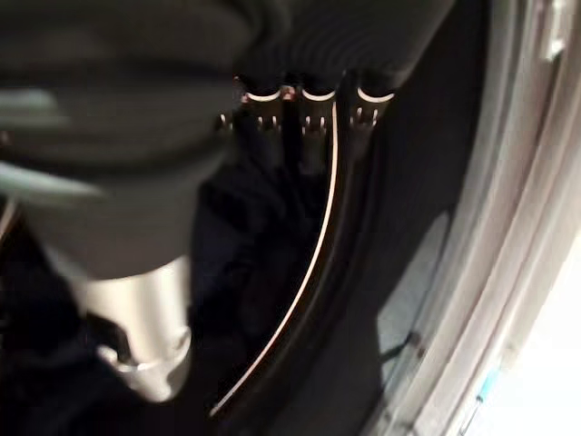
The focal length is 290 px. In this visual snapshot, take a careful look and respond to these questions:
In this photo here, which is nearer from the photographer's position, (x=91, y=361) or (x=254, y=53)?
(x=254, y=53)

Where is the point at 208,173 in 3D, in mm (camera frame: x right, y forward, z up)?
(-16, 66, 13)

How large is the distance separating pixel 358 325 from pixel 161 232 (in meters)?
0.130

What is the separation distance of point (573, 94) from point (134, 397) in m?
0.283

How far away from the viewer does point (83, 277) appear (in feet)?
0.223

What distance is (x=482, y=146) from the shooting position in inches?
5.68

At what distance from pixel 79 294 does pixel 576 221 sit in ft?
0.712

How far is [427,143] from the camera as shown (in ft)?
0.470

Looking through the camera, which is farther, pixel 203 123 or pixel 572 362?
pixel 572 362

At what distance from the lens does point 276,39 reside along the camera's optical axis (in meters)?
0.060

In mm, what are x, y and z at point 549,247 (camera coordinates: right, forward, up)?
(144, 150, -8)

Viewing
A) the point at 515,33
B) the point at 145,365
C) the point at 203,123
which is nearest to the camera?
the point at 203,123

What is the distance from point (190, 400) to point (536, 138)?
0.236m

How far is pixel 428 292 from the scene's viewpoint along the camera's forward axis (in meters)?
0.157

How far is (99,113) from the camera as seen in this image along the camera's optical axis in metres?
0.046

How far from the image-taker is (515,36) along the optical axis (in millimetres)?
128

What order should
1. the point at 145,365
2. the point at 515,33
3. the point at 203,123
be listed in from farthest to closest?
the point at 515,33 → the point at 145,365 → the point at 203,123

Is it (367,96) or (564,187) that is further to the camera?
(564,187)

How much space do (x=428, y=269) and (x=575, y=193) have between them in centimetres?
8.0

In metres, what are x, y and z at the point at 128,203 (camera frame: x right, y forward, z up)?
(-0.030, 0.059, 0.006)

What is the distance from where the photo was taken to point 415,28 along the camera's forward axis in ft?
0.203

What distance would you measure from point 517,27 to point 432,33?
0.108 metres

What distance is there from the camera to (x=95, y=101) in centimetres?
4.5
